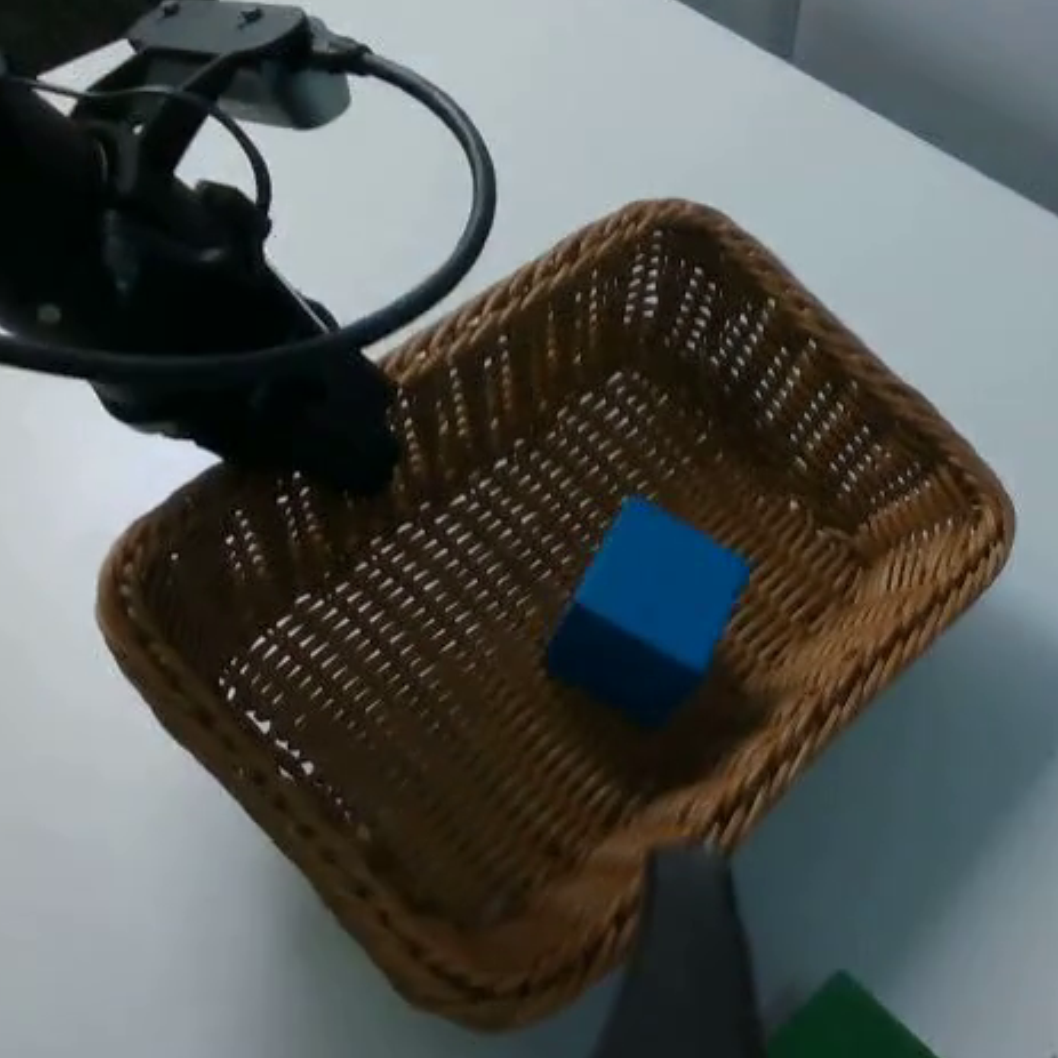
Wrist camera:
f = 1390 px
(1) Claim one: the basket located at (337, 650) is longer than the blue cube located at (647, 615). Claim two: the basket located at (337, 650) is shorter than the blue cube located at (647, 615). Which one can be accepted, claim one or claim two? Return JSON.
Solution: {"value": "claim one"}
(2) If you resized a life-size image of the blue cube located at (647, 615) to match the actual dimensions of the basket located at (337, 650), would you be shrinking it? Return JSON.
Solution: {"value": "no"}
